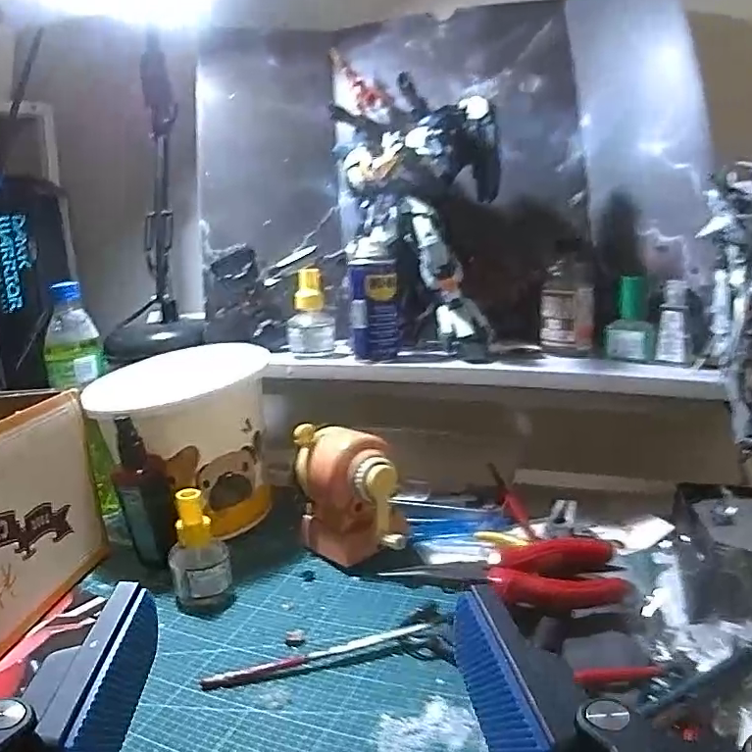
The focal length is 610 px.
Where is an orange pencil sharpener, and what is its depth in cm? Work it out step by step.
Position in the image: (352, 498)
Opposite edges: (340, 427), (357, 566)
Size in pixels = √((357 − 340)² + (566 − 427)²) = 140 px
True size ≈ 11.2 cm
Distance = focal length × true size ÷ size in pixels = 610 × 11.2 ÷ 140 = 48.8 cm
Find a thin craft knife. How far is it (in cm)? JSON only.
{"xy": [327, 655], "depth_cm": 36.7}
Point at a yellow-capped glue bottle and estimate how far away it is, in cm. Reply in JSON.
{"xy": [200, 557], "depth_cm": 43.9}
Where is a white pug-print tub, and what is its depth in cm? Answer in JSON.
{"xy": [190, 439], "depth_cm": 48.8}
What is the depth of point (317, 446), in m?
0.487
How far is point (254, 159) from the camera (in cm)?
63.2
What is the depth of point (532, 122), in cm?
54.6
